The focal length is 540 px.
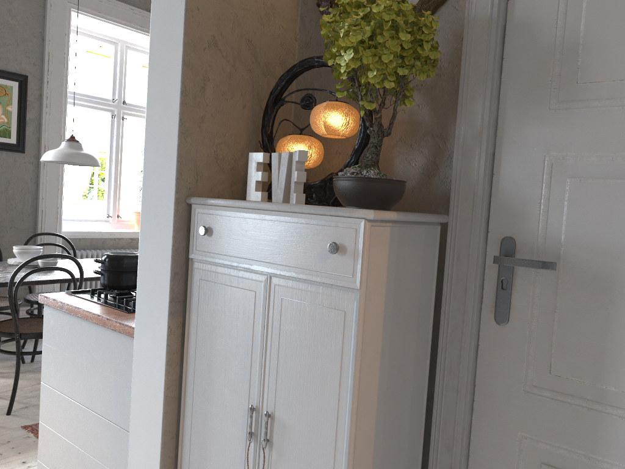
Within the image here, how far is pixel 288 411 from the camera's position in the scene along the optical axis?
4.38ft

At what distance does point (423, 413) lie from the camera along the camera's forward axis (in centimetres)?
147

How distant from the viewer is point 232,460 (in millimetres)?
1463

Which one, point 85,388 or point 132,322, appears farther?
point 85,388

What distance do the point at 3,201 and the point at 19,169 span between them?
28cm

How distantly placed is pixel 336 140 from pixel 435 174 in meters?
0.39

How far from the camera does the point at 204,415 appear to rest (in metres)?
1.54

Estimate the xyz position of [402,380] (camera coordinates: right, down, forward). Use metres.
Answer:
(0.17, 0.37, 1.36)

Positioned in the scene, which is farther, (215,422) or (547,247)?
(215,422)

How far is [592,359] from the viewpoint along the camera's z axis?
4.16 ft

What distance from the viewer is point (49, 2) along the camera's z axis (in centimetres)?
437

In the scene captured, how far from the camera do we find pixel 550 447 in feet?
4.35

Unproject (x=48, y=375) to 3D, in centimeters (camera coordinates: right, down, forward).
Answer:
(-115, 56, 216)

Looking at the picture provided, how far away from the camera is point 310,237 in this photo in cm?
128

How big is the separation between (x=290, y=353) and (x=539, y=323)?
62 cm

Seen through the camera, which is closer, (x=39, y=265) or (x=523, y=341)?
(x=523, y=341)

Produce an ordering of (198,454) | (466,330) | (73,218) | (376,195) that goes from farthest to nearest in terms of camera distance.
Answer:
1. (73,218)
2. (198,454)
3. (466,330)
4. (376,195)

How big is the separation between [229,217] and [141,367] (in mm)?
581

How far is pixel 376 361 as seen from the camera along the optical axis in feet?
4.14

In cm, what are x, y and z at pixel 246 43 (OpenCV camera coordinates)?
(-28, -60, 170)

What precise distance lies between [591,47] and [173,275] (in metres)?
1.24

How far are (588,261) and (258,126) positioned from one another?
1.07 metres

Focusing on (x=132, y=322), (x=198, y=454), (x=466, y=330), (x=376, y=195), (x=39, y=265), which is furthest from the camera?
(x=39, y=265)
